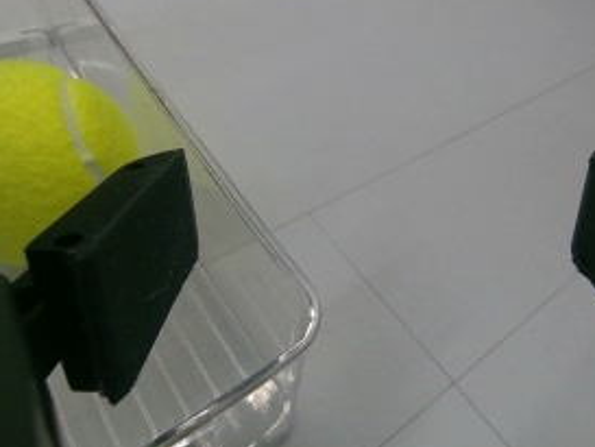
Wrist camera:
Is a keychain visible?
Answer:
no
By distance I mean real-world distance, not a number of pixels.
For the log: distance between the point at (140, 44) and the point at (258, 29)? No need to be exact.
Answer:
68 mm
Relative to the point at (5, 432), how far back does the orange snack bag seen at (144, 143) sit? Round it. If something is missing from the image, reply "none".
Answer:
none
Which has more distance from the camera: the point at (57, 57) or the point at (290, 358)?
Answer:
the point at (57, 57)
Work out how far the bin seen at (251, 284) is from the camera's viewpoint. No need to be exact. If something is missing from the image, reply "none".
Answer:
184 mm
